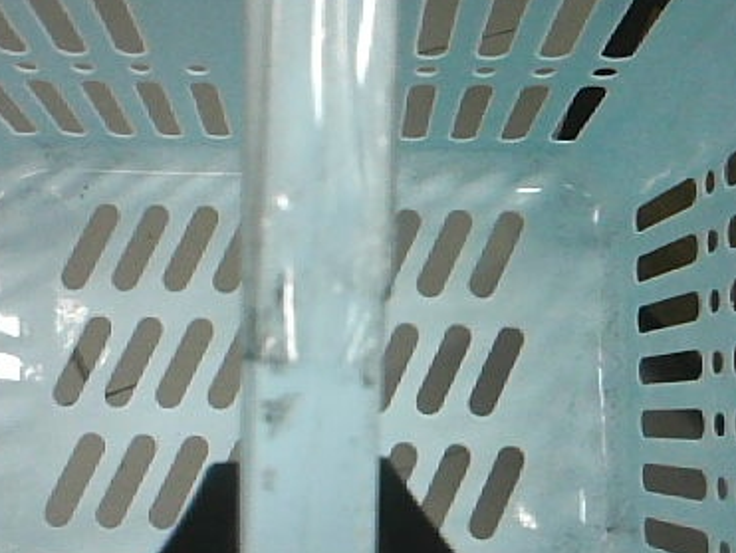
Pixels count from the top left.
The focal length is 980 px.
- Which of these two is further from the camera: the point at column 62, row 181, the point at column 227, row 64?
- the point at column 62, row 181
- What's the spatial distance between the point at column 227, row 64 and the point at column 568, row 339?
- approximately 15.4 cm
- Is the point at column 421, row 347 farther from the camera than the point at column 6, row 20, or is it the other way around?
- the point at column 421, row 347
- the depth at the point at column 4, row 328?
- approximately 33.4 cm
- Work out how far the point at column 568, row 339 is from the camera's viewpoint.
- approximately 34.4 cm
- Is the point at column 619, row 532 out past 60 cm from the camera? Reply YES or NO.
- NO
